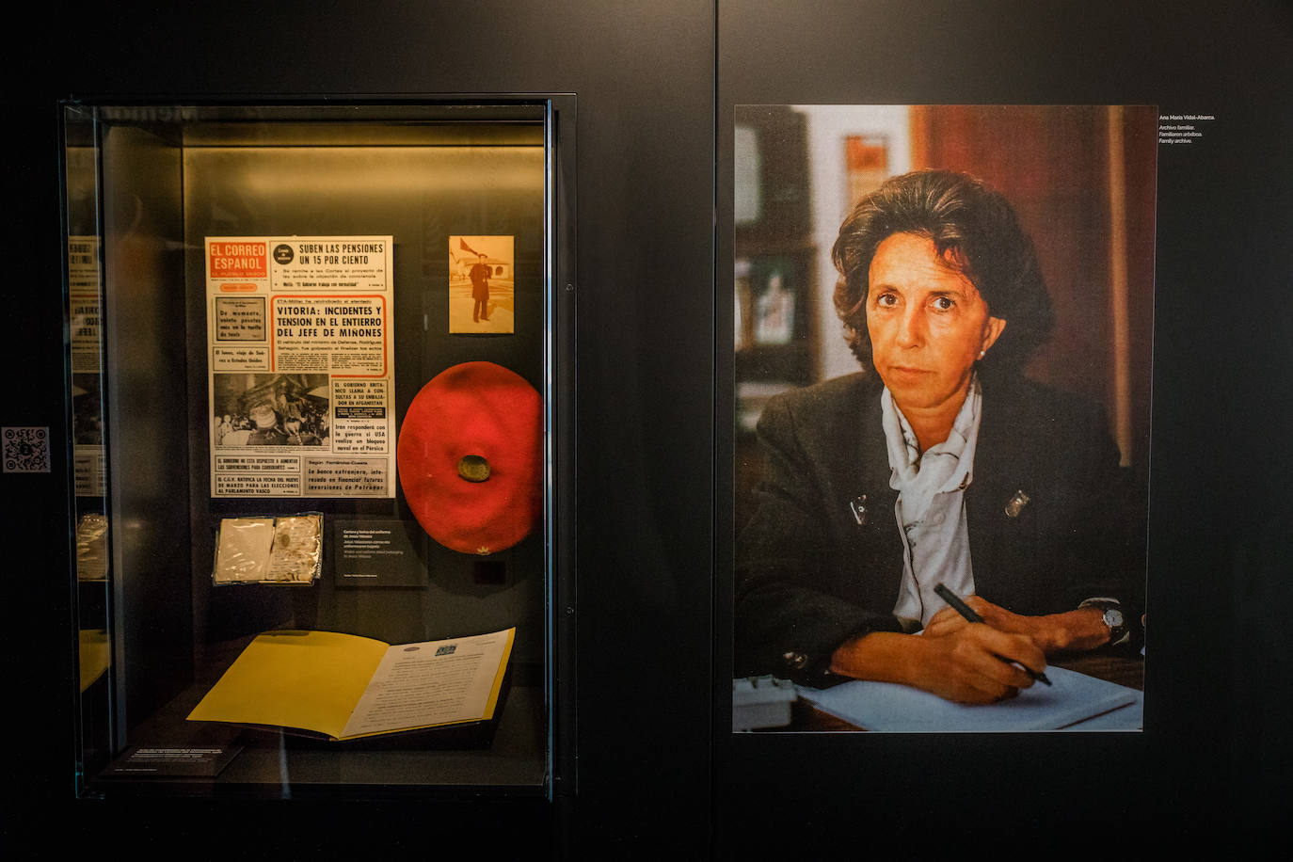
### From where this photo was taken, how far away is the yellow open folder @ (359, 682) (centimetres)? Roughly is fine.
120cm

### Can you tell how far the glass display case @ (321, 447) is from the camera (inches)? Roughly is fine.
47in

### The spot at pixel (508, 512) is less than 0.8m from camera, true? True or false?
False

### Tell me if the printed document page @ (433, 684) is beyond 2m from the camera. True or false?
False

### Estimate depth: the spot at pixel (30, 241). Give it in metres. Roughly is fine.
1.17m

